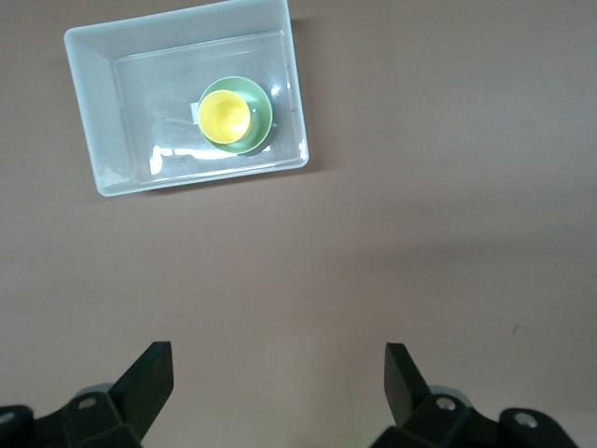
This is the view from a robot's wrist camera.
Point to the box.
[131, 112]
